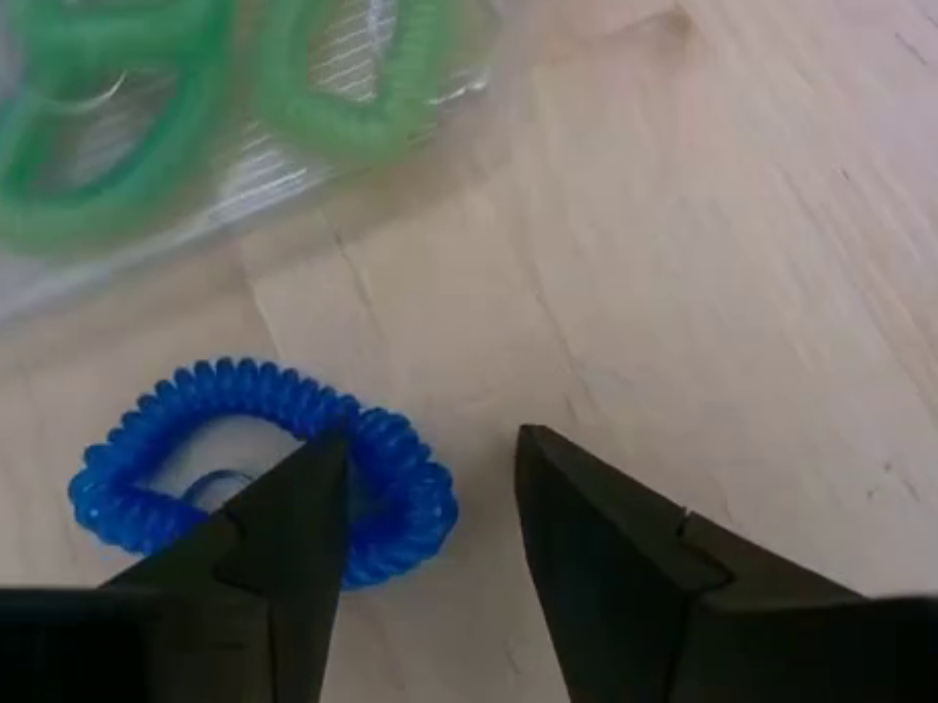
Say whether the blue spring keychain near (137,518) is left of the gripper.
Yes.
